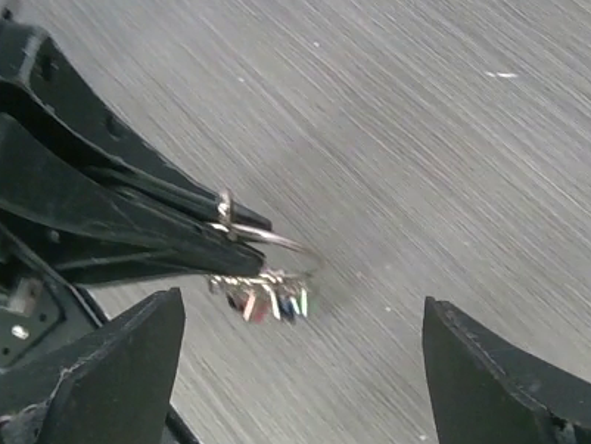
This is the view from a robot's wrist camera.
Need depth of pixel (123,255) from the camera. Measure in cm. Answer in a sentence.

As far as I can tell, pixel (123,255) is 22.1 cm from the camera.

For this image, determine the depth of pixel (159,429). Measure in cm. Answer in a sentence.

Pixel (159,429) has a depth from the camera of 13.0 cm.

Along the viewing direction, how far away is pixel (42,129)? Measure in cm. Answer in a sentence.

The distance from the camera to pixel (42,129) is 18.0 cm.

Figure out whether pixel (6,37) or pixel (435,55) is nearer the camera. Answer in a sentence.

Between pixel (6,37) and pixel (435,55), the nearer to the camera turns out to be pixel (6,37).

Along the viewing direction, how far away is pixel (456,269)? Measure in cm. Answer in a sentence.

In camera coordinates, pixel (456,269) has a depth of 43.0 cm.

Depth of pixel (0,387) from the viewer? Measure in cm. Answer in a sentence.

The camera sees pixel (0,387) at a depth of 8.5 cm.

